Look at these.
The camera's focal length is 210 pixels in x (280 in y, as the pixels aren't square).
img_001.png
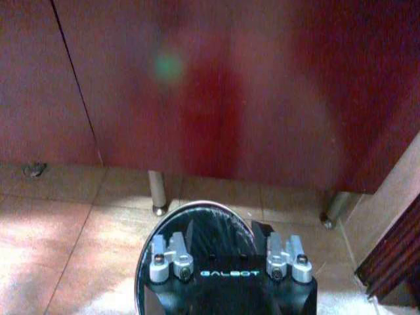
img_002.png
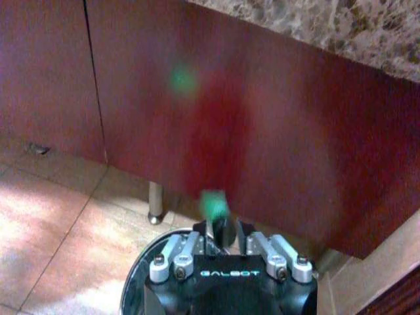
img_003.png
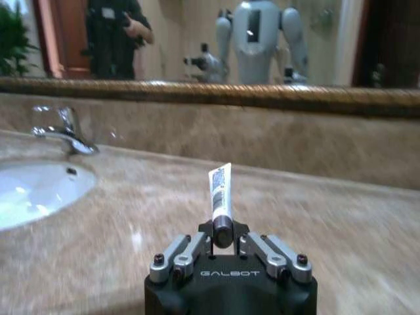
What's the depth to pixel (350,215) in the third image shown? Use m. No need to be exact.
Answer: Somewhere near 0.42 meters.
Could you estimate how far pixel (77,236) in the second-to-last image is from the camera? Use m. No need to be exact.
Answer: Depth: 0.68 meters.
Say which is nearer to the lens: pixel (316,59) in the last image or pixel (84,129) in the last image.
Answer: Pixel (84,129) in the last image is closest.
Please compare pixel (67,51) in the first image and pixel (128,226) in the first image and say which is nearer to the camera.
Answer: Looks like pixel (67,51) in the first image.
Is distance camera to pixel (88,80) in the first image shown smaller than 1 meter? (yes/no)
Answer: yes
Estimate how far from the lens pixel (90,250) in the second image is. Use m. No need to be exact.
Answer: It's roughly 0.66 meters from the lens.
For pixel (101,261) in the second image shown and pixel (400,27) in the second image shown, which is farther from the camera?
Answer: That's pixel (101,261) in the second image shown.
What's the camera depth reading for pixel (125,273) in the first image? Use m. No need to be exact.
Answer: Somewhere near 0.63 meters.
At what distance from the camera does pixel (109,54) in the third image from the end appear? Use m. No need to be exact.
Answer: 0.42 meters from the camera.
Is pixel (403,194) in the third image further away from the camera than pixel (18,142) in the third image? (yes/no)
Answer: no
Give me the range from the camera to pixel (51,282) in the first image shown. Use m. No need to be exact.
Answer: Maybe 0.60 meters.
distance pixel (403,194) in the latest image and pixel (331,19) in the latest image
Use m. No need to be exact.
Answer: Estimated: 2.29 meters.
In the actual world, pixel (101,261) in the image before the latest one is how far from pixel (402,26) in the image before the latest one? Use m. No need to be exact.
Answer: Best guess: 0.79 meters.
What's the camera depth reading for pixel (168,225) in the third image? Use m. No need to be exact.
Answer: Somewhere near 0.40 meters.
